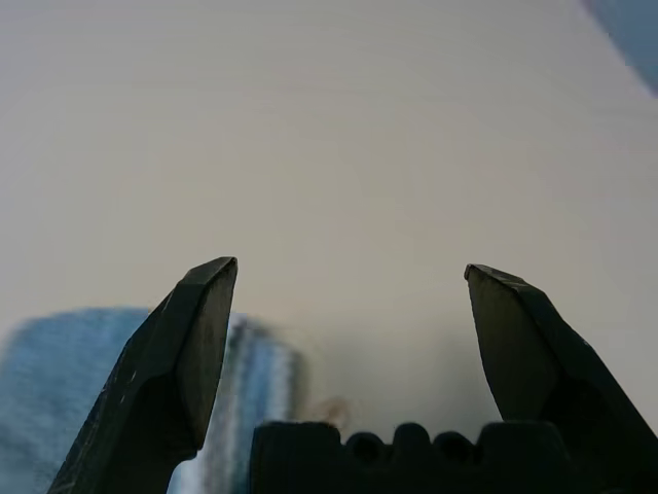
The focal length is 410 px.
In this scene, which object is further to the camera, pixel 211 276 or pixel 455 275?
pixel 455 275

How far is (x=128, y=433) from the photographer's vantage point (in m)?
0.06

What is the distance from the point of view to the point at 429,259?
248 millimetres

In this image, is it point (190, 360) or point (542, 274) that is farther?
point (542, 274)

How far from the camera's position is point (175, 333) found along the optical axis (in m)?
0.07

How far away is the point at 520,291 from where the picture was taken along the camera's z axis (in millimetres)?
98

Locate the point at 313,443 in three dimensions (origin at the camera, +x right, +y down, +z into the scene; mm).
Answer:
(-2, 31, 63)

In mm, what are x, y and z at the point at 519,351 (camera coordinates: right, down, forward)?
(45, 24, 93)

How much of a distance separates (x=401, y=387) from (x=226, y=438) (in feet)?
0.29

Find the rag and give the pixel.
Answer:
(72, 380)

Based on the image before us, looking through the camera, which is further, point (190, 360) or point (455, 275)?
point (455, 275)

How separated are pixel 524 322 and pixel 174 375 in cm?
7.5

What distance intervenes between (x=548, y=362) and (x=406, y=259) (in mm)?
168

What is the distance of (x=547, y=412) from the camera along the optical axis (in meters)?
0.08

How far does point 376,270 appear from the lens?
0.24m

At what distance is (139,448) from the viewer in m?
0.06

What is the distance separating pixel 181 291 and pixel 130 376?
0.02 m

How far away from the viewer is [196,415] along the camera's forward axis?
0.08 m
